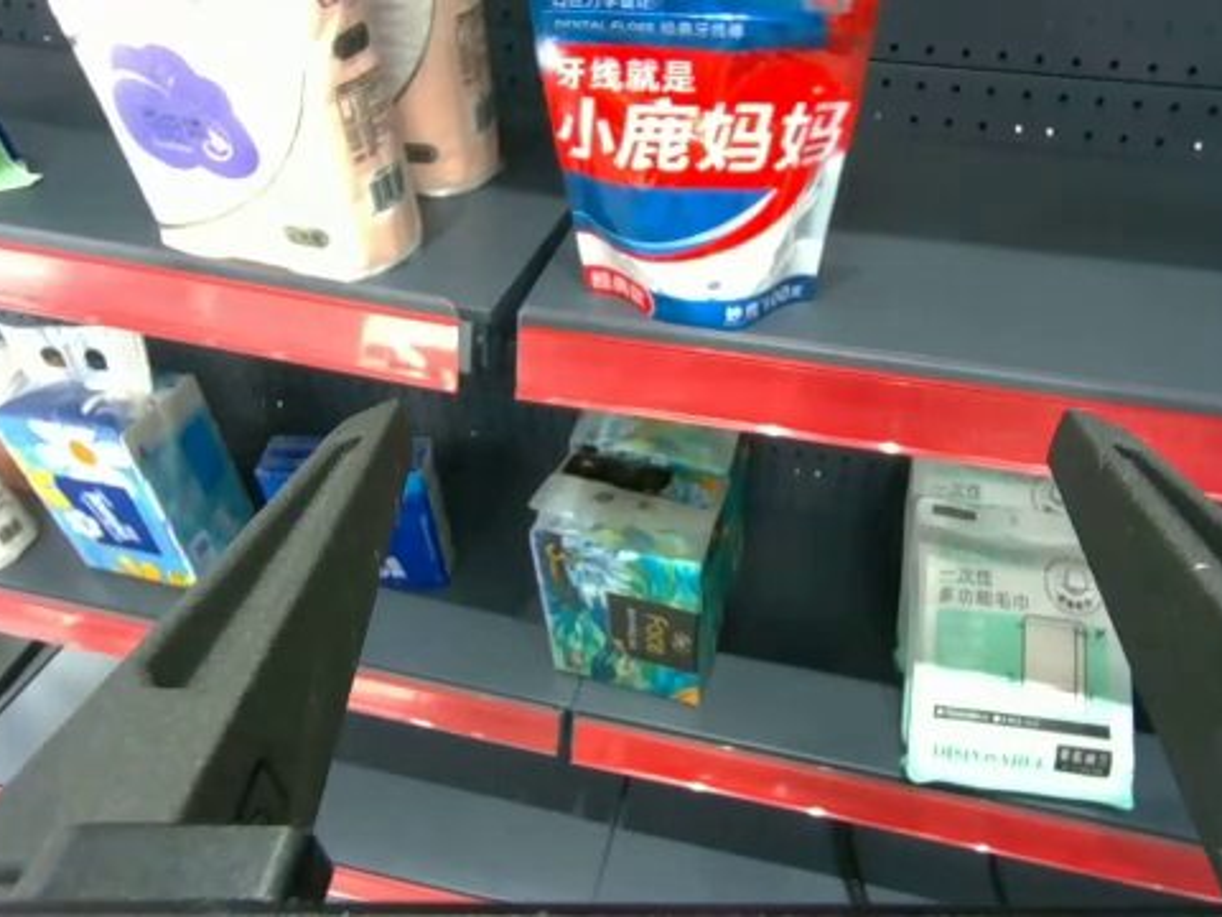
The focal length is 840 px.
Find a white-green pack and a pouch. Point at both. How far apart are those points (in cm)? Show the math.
White-green pack: at (1019, 648), depth ~ 66.7 cm
Pouch: at (701, 154), depth ~ 38.6 cm
Offset across the image ~ 38.9 cm
Depth offset = 66.7 - 38.6 = 28.1 cm
Straight-line distance = sqrt(offset across the image**2 + depth offset**2) = sqrt(38.9**2 + 28.1**2) = 48.0 cm
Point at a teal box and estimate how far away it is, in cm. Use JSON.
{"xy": [635, 561], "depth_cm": 59.7}
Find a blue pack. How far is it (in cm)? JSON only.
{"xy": [115, 472], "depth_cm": 67.7}
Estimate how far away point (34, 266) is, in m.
0.483
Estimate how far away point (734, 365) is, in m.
0.423
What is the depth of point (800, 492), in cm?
83.9
